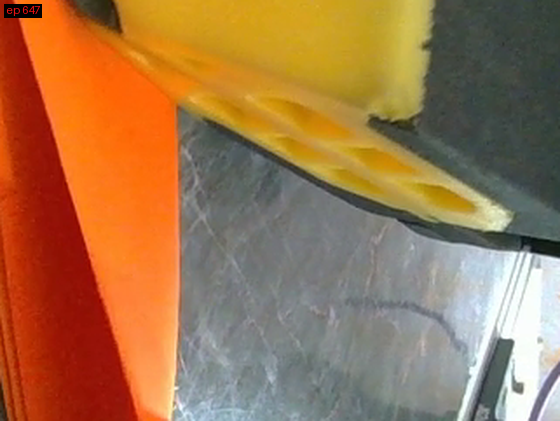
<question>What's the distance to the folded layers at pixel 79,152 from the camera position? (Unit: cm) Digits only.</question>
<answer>8.0</answer>
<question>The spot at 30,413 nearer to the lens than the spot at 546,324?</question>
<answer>Yes.</answer>
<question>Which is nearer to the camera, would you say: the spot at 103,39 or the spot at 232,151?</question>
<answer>spot at 103,39</answer>
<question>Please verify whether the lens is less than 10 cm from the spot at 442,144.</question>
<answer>Yes.</answer>
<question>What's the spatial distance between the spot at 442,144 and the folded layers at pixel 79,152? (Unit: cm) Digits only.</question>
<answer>4.1</answer>
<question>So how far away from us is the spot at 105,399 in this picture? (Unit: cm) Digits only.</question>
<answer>8.8</answer>
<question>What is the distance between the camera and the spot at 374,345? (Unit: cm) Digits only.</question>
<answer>21.4</answer>
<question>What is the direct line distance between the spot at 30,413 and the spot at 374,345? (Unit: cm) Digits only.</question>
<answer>14.9</answer>
